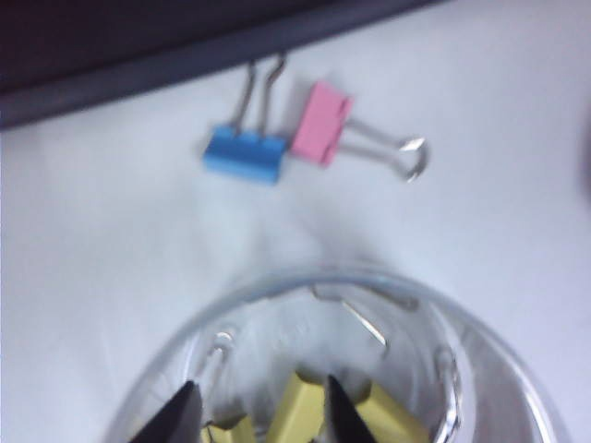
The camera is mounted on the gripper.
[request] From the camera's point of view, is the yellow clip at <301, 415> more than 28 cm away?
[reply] no
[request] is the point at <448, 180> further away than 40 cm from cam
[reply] no
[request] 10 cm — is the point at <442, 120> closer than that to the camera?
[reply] no
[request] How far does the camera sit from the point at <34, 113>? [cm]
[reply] 13.7 cm
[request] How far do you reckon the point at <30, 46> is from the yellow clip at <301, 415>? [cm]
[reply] 14.5 cm
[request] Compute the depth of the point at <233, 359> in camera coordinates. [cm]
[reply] 14.4 cm
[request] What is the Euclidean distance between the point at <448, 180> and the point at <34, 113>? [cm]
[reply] 14.1 cm
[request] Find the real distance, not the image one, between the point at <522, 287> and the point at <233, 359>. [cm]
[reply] 10.4 cm
